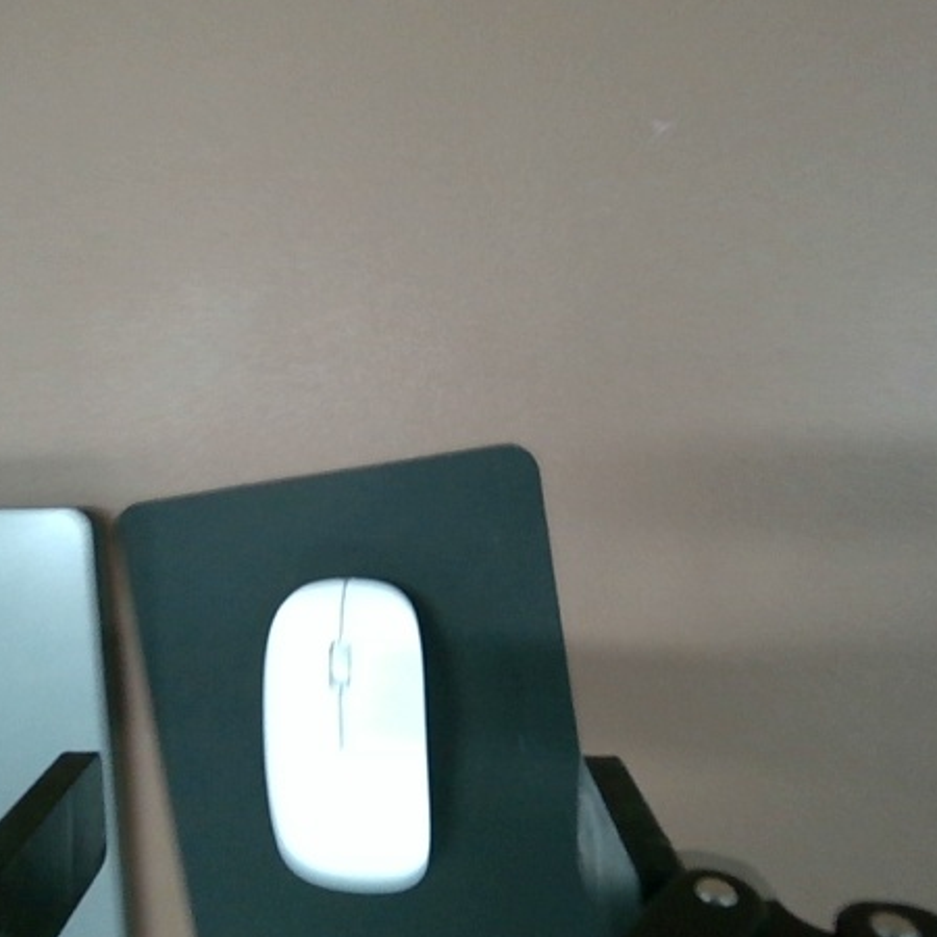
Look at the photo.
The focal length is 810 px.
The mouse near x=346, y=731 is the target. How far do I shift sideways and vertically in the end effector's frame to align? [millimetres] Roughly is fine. 5 left, 29 down
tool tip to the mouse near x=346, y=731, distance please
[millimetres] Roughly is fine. 114
